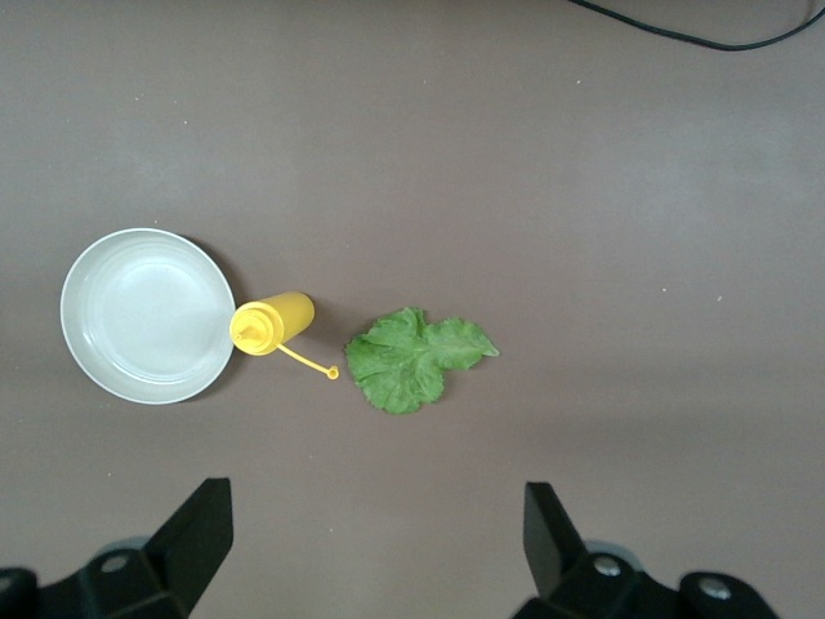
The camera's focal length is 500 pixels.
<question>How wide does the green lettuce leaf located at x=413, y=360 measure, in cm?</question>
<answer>14.1</answer>
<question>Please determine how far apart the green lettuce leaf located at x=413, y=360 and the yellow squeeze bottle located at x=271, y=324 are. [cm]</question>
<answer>18.9</answer>
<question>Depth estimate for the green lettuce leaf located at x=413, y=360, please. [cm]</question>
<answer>56.3</answer>
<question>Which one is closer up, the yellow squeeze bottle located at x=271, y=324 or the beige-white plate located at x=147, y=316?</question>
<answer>yellow squeeze bottle</answer>
